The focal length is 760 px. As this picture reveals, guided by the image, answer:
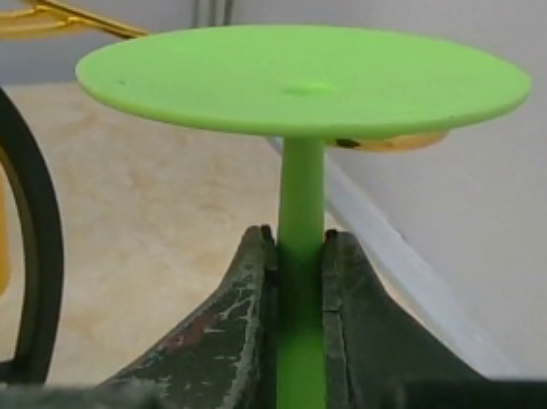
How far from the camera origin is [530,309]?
1.515 ft

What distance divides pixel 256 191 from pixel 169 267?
126 mm

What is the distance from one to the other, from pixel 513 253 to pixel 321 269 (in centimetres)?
37.8

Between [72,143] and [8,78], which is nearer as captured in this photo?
[72,143]

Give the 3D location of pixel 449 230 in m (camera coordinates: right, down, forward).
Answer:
(0.124, 0.018, 0.530)

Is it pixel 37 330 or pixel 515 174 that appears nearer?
pixel 37 330

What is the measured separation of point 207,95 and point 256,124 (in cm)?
1.3

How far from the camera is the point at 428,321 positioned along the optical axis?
0.521 metres

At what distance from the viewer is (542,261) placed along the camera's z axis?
44.8cm

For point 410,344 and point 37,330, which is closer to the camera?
point 410,344

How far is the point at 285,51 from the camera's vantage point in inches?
5.34

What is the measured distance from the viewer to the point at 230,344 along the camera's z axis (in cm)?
9.1

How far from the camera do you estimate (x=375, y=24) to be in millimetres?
586

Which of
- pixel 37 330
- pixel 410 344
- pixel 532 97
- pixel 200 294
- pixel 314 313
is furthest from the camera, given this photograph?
pixel 200 294

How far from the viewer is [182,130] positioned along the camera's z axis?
2.332ft

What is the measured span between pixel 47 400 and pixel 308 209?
0.305ft

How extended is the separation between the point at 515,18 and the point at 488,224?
135 millimetres

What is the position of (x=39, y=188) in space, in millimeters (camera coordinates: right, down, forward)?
(-76, -6, 252)

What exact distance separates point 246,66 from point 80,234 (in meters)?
0.451

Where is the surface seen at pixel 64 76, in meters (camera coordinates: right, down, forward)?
(-0.224, -0.140, 0.826)

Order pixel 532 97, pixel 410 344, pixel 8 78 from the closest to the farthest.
pixel 410 344 < pixel 532 97 < pixel 8 78

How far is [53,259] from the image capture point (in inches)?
10.69

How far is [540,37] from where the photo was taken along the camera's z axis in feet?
1.389
